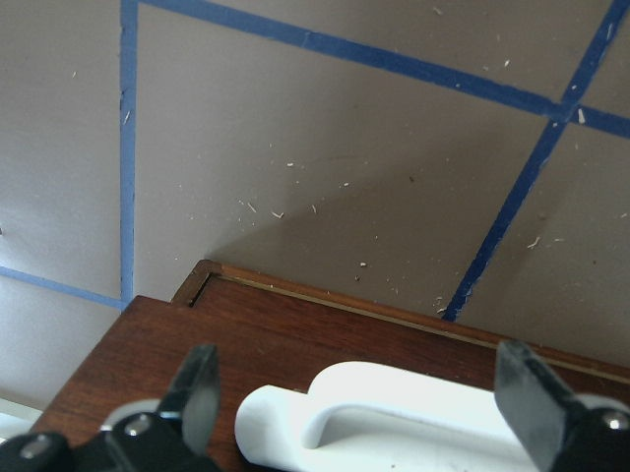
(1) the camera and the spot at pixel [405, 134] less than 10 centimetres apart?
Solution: no
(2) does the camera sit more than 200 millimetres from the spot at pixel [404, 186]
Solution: yes
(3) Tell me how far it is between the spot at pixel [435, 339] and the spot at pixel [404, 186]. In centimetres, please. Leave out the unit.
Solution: 11
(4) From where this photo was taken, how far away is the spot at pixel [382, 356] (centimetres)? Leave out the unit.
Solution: 29
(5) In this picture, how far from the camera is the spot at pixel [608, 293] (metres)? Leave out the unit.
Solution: 0.30
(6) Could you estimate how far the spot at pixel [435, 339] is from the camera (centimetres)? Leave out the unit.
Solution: 31
